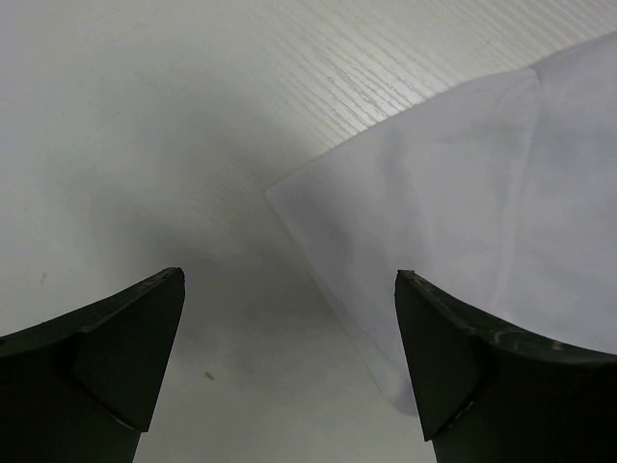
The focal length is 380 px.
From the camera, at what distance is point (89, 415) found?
8.5cm

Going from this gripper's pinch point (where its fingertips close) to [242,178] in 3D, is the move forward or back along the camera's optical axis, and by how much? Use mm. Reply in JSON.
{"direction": "forward", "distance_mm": 53}

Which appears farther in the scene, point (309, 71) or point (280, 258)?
point (280, 258)

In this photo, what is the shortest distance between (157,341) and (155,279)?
0.069 ft

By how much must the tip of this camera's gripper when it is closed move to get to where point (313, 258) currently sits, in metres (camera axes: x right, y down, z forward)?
(0.012, -0.004, 0.060)

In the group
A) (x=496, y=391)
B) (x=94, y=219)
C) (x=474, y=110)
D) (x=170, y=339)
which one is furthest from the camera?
(x=94, y=219)

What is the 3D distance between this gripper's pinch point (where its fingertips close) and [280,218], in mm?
62

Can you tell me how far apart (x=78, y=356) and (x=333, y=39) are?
171 mm

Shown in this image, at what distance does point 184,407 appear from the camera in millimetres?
238

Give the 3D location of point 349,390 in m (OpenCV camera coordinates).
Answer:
(0.029, 0.093, 0.226)

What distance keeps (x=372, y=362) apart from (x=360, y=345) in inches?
0.51

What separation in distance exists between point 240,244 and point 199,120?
6.9 centimetres

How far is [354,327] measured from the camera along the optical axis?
217 mm

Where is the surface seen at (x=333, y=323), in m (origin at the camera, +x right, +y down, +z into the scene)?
(0.018, 0.051, 0.217)

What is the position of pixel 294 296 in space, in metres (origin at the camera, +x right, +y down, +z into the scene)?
(-0.004, 0.035, 0.215)

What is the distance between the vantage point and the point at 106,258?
218 millimetres

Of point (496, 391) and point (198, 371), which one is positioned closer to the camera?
point (496, 391)

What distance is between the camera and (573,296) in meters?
0.204

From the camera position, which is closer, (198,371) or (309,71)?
(309,71)

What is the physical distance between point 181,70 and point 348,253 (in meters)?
0.128

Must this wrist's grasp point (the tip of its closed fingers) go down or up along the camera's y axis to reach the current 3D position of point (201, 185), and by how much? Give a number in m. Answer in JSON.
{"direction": "up", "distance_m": 0.043}

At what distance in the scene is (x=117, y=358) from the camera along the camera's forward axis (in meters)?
0.098

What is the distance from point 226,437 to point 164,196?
0.514 ft

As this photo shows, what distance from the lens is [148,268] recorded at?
0.714ft

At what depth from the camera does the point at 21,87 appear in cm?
19.9

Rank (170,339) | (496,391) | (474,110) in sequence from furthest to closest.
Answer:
(474,110) > (170,339) > (496,391)

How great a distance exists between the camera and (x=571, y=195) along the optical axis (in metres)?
0.192
